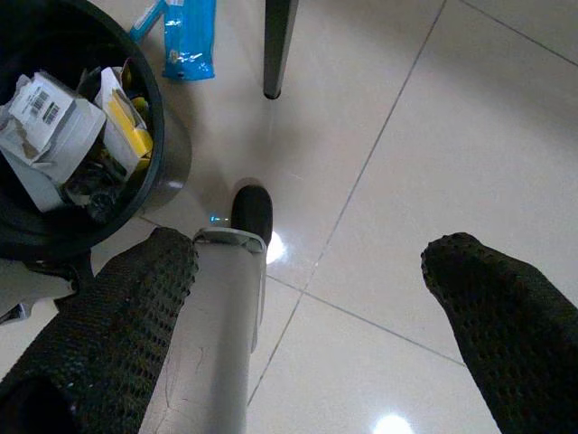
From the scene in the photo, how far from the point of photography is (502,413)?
7.2 centimetres

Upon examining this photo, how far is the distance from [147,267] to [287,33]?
323 millimetres

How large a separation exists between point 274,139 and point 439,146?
0.891 feet

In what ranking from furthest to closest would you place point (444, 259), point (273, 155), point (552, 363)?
point (273, 155) → point (444, 259) → point (552, 363)

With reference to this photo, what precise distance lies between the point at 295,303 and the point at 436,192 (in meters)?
0.299

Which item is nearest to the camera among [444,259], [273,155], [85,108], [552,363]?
[552,363]

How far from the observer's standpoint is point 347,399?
24.88 inches

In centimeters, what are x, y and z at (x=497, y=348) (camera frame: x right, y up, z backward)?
(4.3, -2.8, -7.4)

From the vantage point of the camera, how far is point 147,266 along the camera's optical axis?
0.078 m

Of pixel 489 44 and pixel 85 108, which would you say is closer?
pixel 85 108

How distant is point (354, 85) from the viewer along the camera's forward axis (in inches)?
22.75

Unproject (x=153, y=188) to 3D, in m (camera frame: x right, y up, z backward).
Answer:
(-0.133, 0.025, -0.360)

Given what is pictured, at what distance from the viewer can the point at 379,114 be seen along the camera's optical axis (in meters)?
0.585

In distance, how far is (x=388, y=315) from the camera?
62.0 cm

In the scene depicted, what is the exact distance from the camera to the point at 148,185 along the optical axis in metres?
0.352

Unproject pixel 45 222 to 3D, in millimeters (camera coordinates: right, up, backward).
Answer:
(-287, -11, -431)

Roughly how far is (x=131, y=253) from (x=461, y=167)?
0.615 metres

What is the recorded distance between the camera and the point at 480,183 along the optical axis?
60.4 centimetres

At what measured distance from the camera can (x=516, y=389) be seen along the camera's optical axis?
69mm

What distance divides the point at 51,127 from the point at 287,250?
0.365m

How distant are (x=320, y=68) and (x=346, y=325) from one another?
42.6 centimetres

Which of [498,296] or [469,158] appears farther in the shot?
[469,158]

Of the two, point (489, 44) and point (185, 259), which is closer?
point (185, 259)
